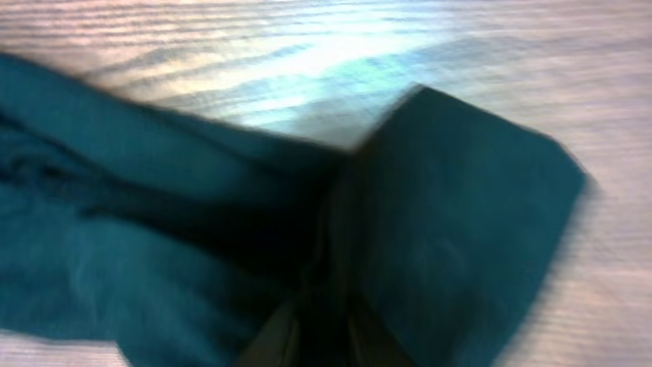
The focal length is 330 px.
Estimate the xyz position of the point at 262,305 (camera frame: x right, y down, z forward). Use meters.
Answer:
(-0.033, 0.068, 0.181)

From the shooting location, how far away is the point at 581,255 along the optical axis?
0.592 ft

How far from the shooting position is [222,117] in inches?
7.08

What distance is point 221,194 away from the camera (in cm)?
17.6

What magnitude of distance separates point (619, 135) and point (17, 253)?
0.34 m

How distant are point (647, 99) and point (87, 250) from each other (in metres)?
0.31

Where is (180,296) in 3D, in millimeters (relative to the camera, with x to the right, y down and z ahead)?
(-80, 64, 186)

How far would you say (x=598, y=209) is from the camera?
0.18 m

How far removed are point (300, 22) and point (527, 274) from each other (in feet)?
0.60

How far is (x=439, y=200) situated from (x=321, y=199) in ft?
0.20

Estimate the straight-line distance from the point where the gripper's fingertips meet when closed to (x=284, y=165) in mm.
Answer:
93

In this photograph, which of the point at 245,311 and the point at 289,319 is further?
the point at 245,311

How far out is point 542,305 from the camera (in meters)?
0.18

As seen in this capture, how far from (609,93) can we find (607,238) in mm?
78

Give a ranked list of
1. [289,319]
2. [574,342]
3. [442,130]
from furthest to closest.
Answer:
[574,342], [442,130], [289,319]

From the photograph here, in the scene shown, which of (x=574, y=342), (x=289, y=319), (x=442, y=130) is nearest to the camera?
(x=289, y=319)

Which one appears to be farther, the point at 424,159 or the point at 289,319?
the point at 424,159

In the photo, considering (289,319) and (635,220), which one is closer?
(289,319)

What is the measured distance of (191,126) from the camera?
174mm

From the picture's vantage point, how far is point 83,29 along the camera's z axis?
17.6 centimetres

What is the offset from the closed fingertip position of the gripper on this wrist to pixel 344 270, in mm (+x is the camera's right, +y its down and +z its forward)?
(12, 12, 82)

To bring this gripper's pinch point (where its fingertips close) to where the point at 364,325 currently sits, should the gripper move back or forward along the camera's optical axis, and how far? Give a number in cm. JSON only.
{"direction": "back", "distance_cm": 2.7}

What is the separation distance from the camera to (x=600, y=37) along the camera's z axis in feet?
0.54

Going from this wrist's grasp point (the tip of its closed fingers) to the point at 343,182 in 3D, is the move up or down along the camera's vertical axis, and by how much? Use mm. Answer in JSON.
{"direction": "up", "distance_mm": 34}

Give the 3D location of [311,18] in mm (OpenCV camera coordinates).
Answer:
(-6, -84, 170)

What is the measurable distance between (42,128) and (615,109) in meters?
0.30

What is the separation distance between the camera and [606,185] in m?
0.18
